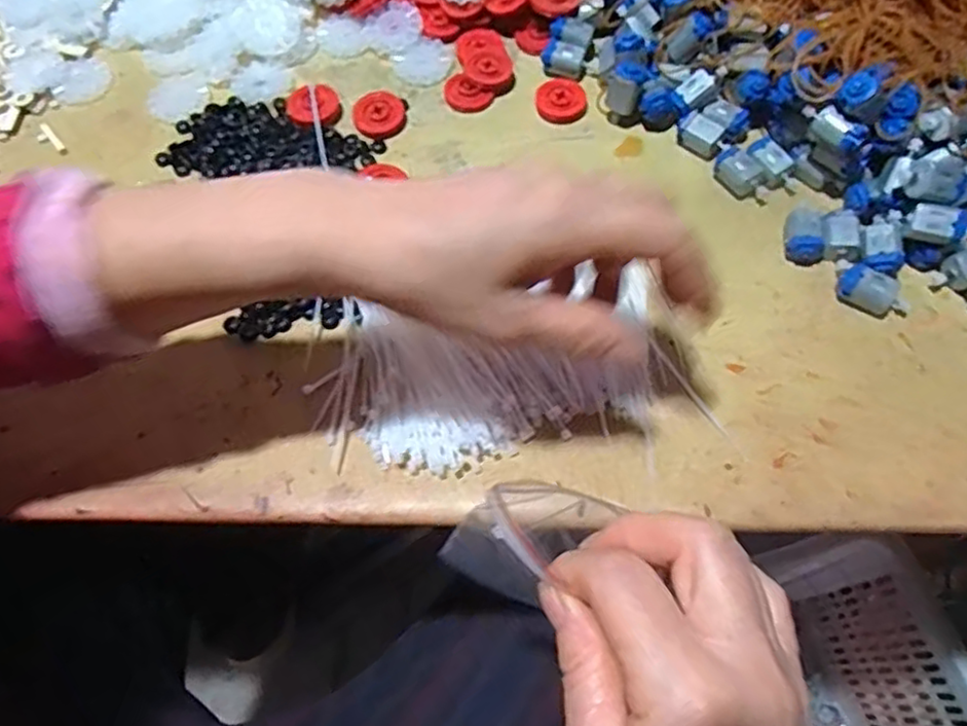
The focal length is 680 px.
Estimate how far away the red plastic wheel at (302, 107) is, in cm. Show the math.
Opposite edges: (284, 104), (341, 104)
Real span ~ 3.7 cm
Apparent span = 341 - 284 = 57 px
Depth = focal length * real span / apparent span = 680 * 3.7 / 57 = 44.1 cm
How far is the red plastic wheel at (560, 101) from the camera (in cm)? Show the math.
Opposite edges: (534, 100), (587, 100)
Real span ~ 3.5 cm
Apparent span = 587 - 534 = 53 px
Depth = focal length * real span / apparent span = 680 * 3.5 / 53 = 44.9 cm
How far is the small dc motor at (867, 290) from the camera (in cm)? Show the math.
Opposite edges: (837, 276), (908, 307)
Real span ~ 4.2 cm
Apparent span = sqrt((908 - 837)**2 + (307 - 276)**2) = 77 px
Depth = focal length * real span / apparent span = 680 * 4.2 / 77 = 37.1 cm
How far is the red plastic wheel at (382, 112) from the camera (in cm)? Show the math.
Opposite edges: (351, 115), (406, 115)
Real span ~ 3.6 cm
Apparent span = 406 - 351 = 55 px
Depth = focal length * real span / apparent span = 680 * 3.6 / 55 = 44.5 cm
